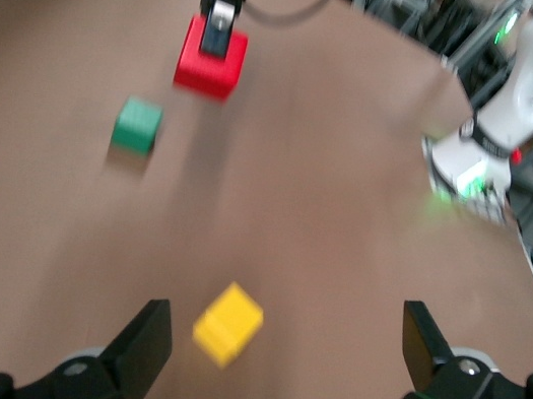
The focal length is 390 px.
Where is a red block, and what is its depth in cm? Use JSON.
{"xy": [203, 73], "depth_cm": 38.2}
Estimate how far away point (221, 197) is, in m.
0.583
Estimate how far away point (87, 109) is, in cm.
56.2
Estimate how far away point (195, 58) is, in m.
0.383
